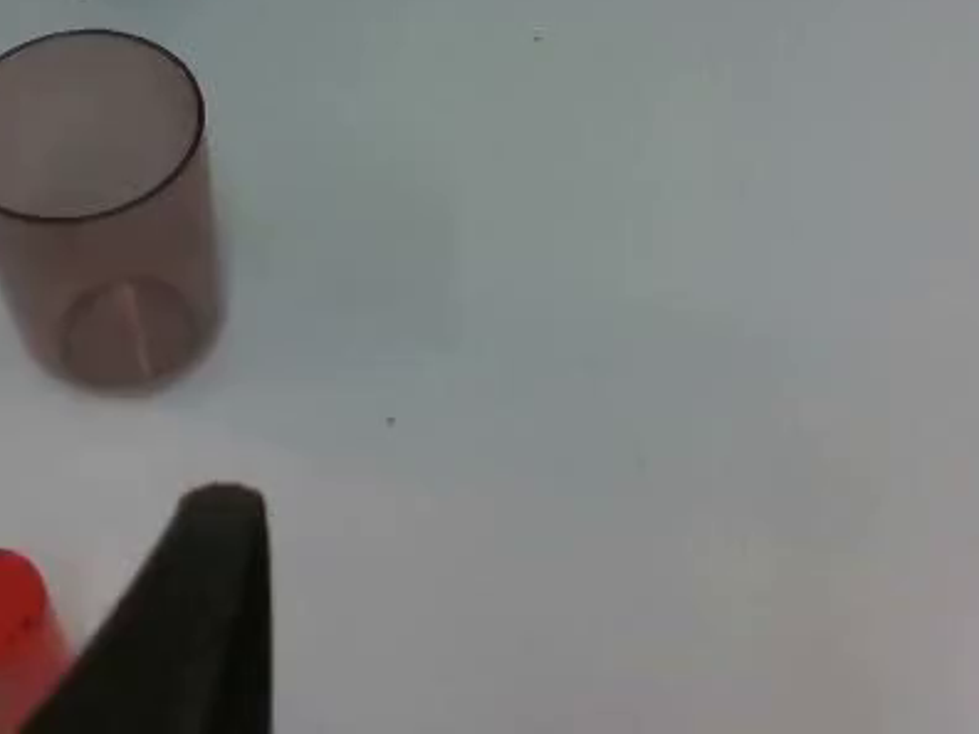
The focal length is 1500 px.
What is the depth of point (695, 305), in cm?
47.8
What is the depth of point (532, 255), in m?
0.49
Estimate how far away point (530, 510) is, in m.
0.43
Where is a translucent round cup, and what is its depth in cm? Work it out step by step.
Pixel: (75, 139)
Edges: (67, 32), (97, 387)
Apparent size = √((97 − 67)² + (387 − 32)²) = 356 px
Real size ≈ 10.7 cm
Distance = focal length × real size / apparent size = 1500 × 10.7 / 356 = 45.1 cm
